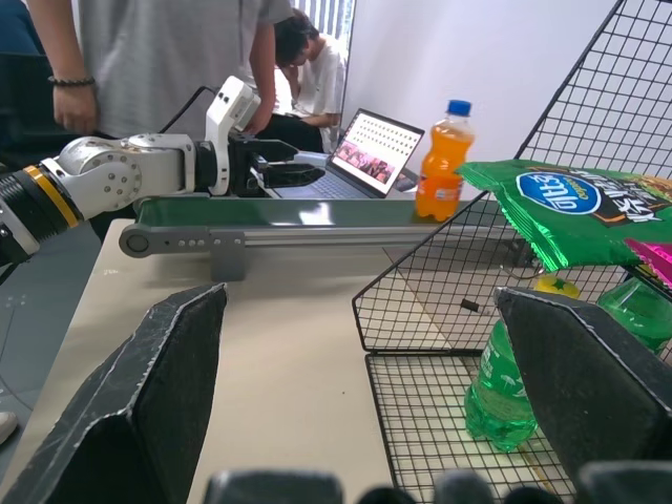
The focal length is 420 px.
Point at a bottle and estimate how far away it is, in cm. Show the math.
Pixel: (437, 198)
Endpoints: (433, 215), (460, 101)
Apparent span = sqrt((460 - 433)^2 + (215 - 101)^2) = 117 px
Actual span ≈ 15.0 cm
Depth = focal length * actual span / apparent span = 420 * 15.0 / 117 = 53.8 cm
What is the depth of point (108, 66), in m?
0.870
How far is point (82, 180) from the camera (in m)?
0.341
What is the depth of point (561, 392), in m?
0.077
